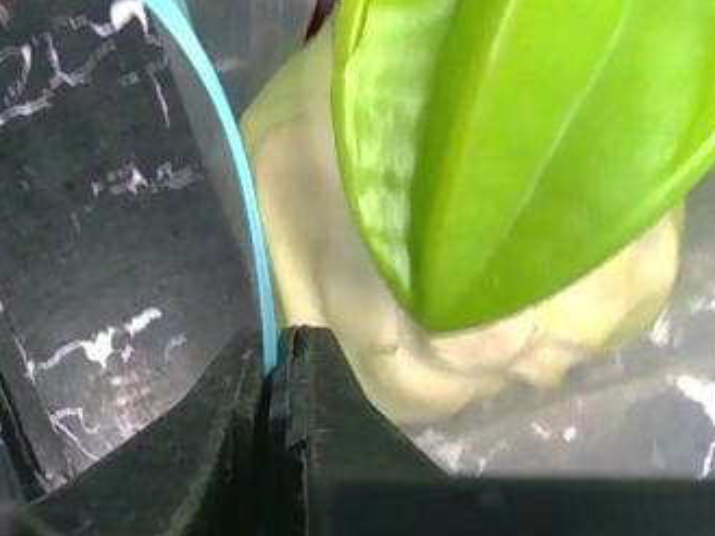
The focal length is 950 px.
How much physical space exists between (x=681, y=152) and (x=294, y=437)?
2.60 inches

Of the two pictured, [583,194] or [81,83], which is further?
[81,83]

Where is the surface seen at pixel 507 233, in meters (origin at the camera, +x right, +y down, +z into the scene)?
(0.021, -0.005, 0.132)

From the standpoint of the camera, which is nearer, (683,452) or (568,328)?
(568,328)

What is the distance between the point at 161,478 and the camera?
0.274 ft

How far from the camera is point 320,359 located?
0.123 meters

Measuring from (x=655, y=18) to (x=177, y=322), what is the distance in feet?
0.669

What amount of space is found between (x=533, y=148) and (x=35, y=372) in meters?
0.214

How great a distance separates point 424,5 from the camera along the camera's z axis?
0.131m

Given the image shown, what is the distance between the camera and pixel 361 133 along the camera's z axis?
0.136 metres

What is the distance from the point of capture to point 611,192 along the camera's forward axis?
0.423ft

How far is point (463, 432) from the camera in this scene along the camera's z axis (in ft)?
0.974

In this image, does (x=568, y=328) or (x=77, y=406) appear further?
(x=77, y=406)

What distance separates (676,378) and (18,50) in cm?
23.5

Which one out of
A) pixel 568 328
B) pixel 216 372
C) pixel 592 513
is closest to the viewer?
pixel 592 513

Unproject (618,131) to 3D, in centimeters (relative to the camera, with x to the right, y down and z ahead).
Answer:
(3.5, -1.8, 12.6)

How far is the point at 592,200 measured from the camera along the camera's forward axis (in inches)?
5.10

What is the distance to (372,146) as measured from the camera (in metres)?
0.136

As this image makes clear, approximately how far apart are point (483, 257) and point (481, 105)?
0.022 m

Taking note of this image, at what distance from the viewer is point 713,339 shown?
11.89 inches

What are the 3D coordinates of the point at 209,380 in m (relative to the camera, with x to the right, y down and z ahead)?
(-0.018, 0.014, 0.115)

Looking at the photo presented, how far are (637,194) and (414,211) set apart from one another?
0.101 feet

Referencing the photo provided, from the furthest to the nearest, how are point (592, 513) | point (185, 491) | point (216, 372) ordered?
point (216, 372) → point (185, 491) → point (592, 513)
